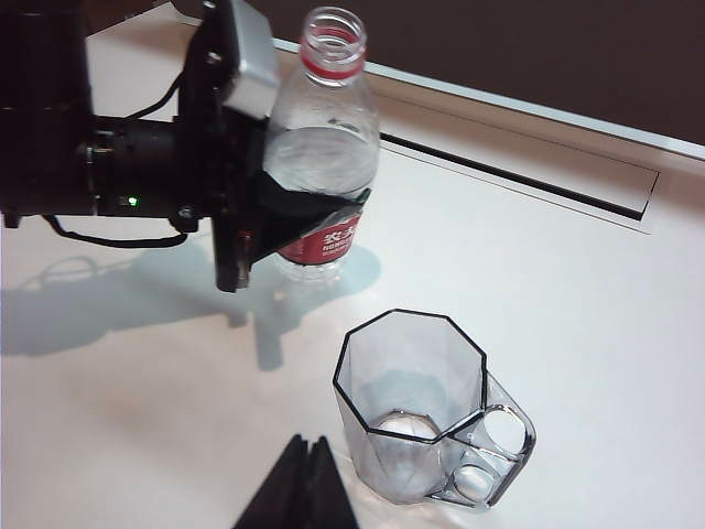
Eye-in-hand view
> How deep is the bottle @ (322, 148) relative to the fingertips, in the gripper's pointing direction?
0.210 m
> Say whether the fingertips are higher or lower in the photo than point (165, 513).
higher
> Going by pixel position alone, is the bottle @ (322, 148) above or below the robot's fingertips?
above
